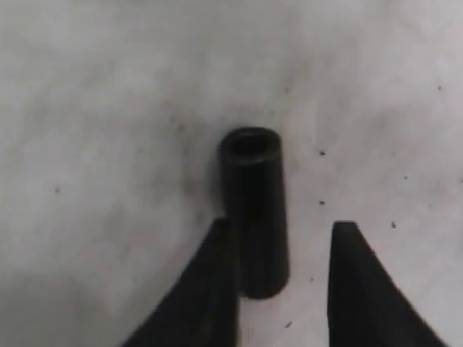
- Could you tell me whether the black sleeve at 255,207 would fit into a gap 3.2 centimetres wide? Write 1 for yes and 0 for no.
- 1
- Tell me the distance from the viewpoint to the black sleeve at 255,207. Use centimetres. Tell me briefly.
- The distance between the lens and the black sleeve at 255,207 is 14.1 centimetres.
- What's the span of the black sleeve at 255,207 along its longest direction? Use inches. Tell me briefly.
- Taking its longest dimension, the black sleeve at 255,207 measures about 2.1 inches.
